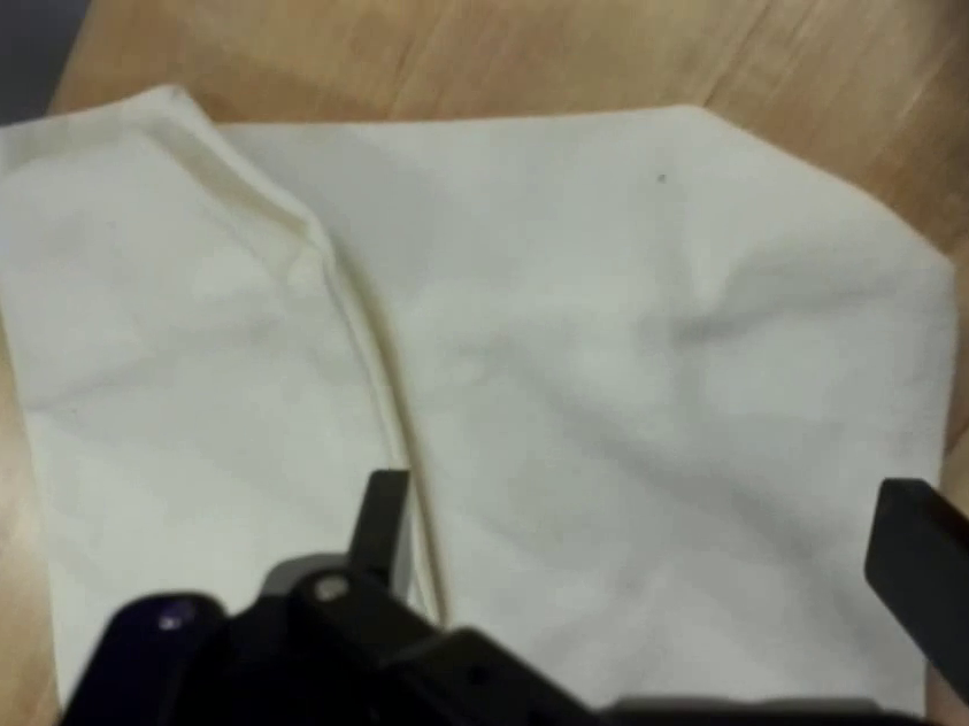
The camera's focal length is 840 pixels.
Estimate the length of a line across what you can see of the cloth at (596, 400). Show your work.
Real size: about 25.5 cm
Opposite edges: (19, 388), (945, 408)
Apparent size = sqrt((945 - 19)^2 + (408 - 388)^2) = 926 px
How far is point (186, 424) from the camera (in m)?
0.239
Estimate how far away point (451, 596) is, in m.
0.220
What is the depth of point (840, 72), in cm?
19.4
